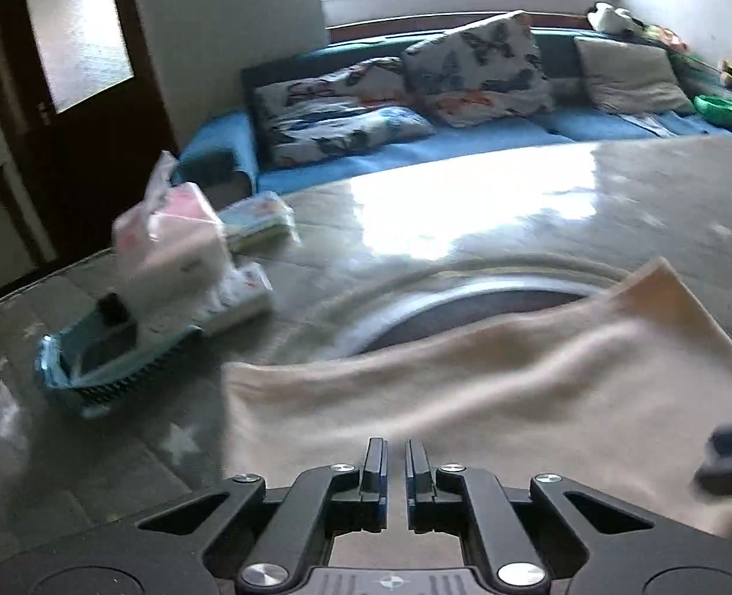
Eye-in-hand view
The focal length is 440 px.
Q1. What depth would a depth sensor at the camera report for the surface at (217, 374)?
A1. About 25.2 cm from the camera.

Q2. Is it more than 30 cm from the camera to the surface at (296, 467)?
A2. Nope

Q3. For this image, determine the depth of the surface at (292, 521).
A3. Around 7.3 cm.

